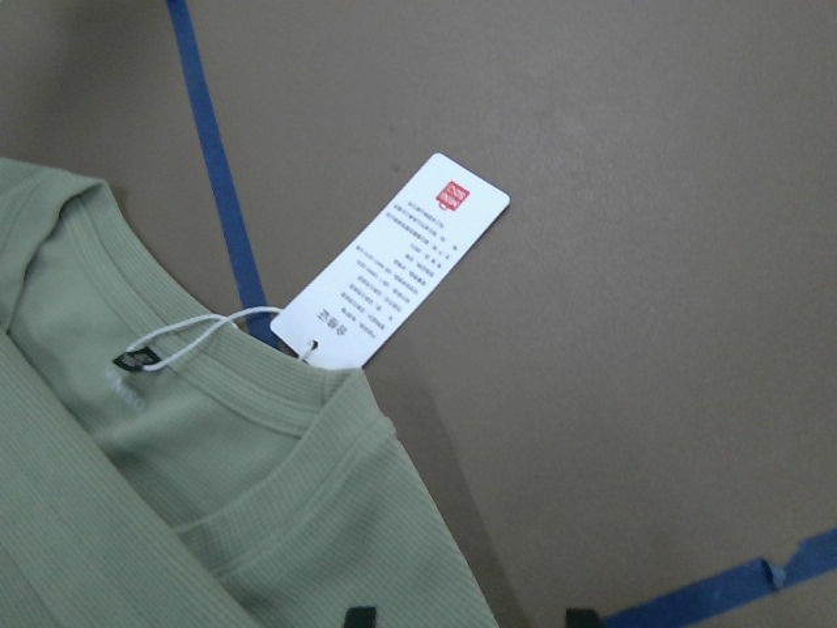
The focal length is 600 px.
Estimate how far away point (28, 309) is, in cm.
26.4
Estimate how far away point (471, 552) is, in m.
0.19
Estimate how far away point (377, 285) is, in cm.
23.6
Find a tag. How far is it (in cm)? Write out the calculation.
Location: (347, 313)
Edges: (306, 354), (478, 176)
Size in pixels = √((478 − 306)² + (354 − 176)²) = 248 px
Physical size ≈ 9.8 cm
Distance = focal length × physical size ÷ size in pixels = 600 × 9.8 ÷ 248 = 23.7 cm
